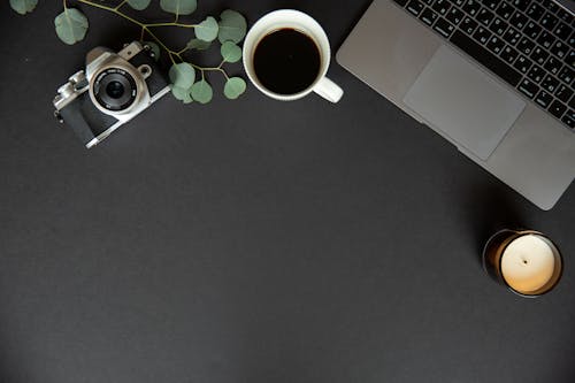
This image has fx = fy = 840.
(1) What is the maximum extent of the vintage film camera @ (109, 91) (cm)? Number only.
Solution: 12.1
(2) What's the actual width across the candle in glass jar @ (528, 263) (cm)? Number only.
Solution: 6.6
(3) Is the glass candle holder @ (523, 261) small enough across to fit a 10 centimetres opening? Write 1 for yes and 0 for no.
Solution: 1
